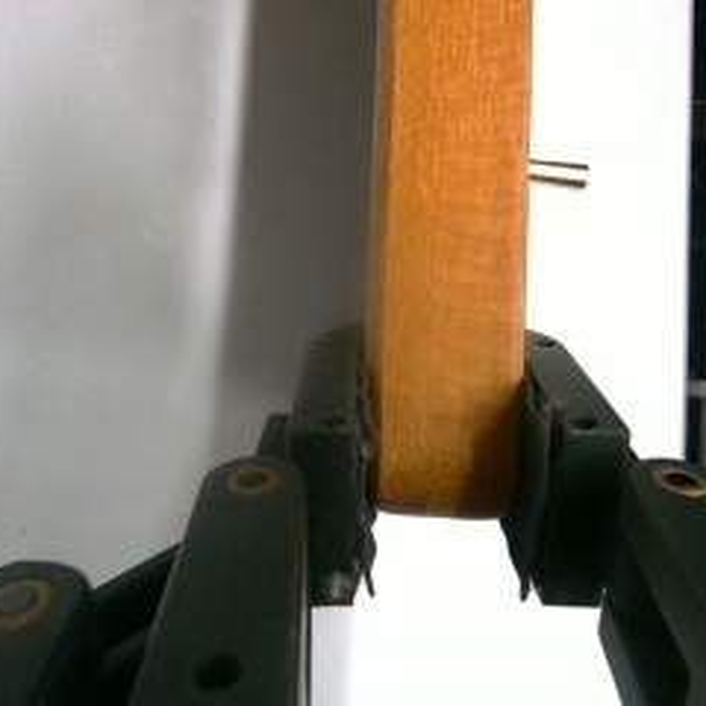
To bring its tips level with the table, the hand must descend 6.7 cm.
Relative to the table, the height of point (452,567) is 0.0 cm.
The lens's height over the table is 13.9 cm.
